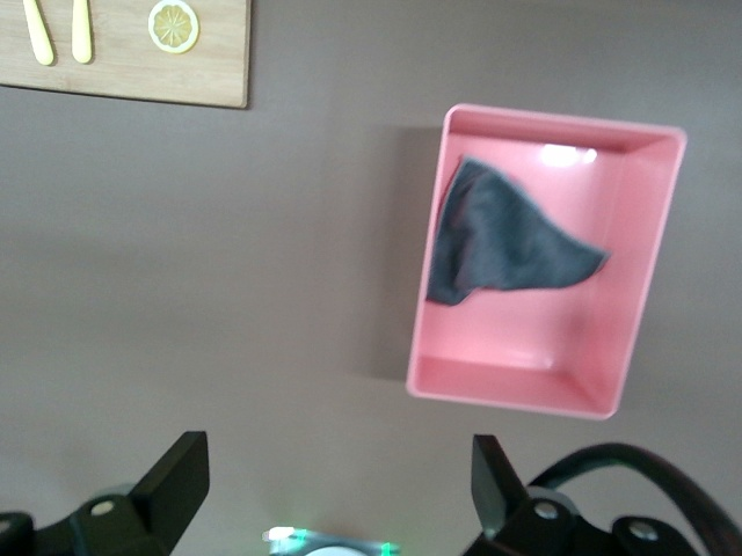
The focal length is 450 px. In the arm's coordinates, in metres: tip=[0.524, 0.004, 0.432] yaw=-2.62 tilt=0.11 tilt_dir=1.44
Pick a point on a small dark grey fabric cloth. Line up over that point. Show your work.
Small dark grey fabric cloth: pixel (495, 240)
Where the gripper would land: (383, 259)
Offset right in the picture ≈ 0.141 m
Offset up in the picture ≈ 0.026 m
Picture right, in the arm's axes = (cos(yaw), sin(yaw)) = (cos(-2.62), sin(-2.62)) = (-0.867, -0.498)
Picture up, in the arm's axes = (-sin(yaw), cos(yaw)) = (0.498, -0.867)
Move = offset right × picture right + offset up × picture up = 0.141 × (-0.867, -0.498) + 0.026 × (0.498, -0.867) = (-0.109, -0.093) m
New position = tip + move = (0.524, 0.004) + (-0.109, -0.093) = (0.415, -0.089) m
Distance to move = √((-0.109)² + (-0.093)²) = 0.143 m
Lined up to begin with (within 0.02 m)? 0.143 ≥ 0.02, so no
